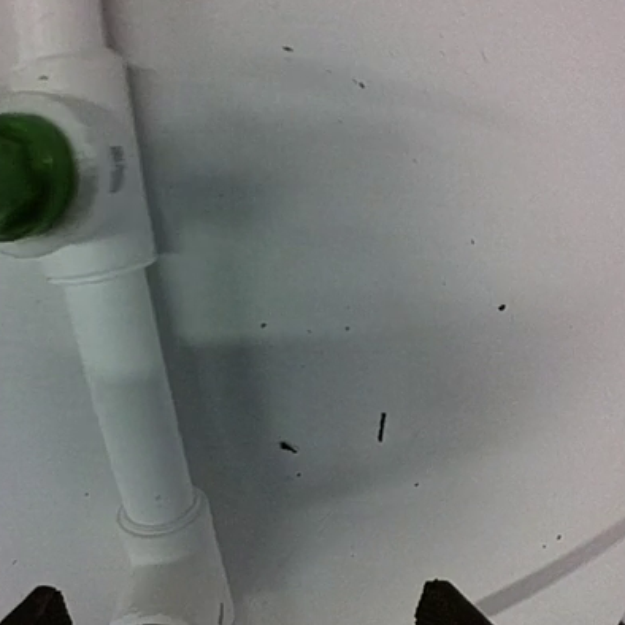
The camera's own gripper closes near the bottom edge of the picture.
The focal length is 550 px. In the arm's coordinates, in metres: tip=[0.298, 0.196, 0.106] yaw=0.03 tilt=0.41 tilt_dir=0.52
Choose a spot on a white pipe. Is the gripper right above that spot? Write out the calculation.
White pipe: at (108, 311)
Going straight down, the gripper lands at: (154, 430)
Offset right in the picture ≈ -0.012 m
Offset up in the picture ≈ 0.039 m
Picture right, in the arm's axes = (cos(yaw), sin(yaw)) = (cos(0.03), sin(0.03)) = (1.000, 0.030)
Picture up, in the arm's axes = (-sin(yaw), cos(yaw)) = (-0.030, 1.000)
Move = offset right × picture right + offset up × picture up = -0.012 × (1.000, 0.030) + 0.039 × (-0.030, 1.000) = (-0.013, 0.039) m
New position = tip + move = (0.298, 0.196) + (-0.013, 0.039) = (0.285, 0.235) m
Length of the move = √((-0.013)² + 0.039²) = 0.041 m
Lined up (within 0.02 m)? 0.041 ≥ 0.02, so no
